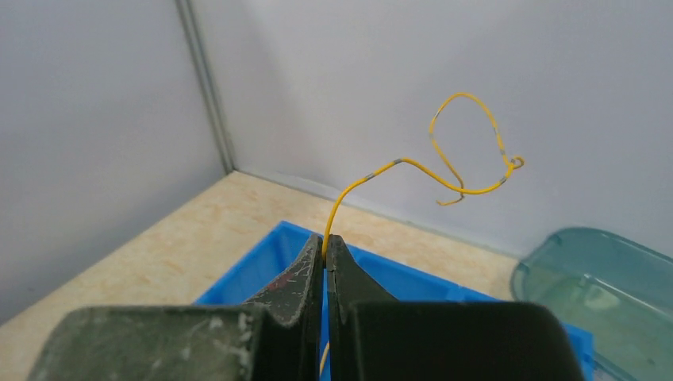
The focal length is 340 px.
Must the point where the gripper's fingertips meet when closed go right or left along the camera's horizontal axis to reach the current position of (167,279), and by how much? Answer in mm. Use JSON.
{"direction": "left", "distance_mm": 319}

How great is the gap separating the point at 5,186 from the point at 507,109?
2.809 feet

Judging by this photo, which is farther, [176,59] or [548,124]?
[176,59]

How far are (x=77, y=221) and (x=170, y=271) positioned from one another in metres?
0.229

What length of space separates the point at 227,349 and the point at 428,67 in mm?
619

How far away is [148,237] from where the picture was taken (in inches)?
29.68

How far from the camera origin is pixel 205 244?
28.58 inches

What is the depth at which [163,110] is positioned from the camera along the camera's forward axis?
79.7cm

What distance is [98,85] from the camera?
0.669 m

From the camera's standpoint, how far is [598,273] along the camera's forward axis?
1.882ft

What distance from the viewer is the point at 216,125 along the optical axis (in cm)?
92.2

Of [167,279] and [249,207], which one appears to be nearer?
[167,279]

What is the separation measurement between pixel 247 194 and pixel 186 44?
0.381m

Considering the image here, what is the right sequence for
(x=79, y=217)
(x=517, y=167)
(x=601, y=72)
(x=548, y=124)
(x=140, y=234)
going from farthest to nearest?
(x=140, y=234) → (x=79, y=217) → (x=517, y=167) → (x=548, y=124) → (x=601, y=72)

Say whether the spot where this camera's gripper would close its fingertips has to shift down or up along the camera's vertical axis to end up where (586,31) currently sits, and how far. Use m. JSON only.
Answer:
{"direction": "up", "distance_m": 0.234}

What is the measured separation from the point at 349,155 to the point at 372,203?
0.413 ft

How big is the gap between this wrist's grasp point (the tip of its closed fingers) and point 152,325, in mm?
118

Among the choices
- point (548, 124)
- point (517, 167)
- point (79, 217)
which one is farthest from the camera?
point (79, 217)

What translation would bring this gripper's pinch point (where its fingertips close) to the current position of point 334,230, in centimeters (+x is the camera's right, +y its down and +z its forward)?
(-0.1, 6.0, 58.9)

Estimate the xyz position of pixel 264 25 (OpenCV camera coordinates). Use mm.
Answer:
(-150, -348, 708)

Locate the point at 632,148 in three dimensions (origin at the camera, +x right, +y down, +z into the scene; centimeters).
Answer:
(42.4, -6.3, 48.7)

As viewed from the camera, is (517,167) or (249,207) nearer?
(517,167)

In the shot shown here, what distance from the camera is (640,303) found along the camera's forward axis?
1.787 ft

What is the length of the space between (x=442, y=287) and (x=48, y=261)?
29.10 inches

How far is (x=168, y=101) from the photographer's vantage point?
802 mm

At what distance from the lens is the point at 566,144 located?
1.740 feet

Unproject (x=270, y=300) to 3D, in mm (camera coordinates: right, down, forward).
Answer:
(-15, 24, 78)
